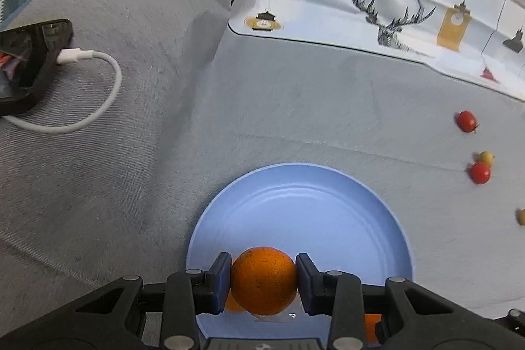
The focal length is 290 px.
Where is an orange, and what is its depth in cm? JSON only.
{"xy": [264, 274], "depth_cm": 12.8}
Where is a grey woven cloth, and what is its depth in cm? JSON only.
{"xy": [64, 215], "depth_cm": 13.8}
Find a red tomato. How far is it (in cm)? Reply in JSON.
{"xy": [480, 170], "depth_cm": 31.0}
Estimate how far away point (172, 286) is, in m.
0.089
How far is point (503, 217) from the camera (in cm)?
29.6
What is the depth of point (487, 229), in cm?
28.6
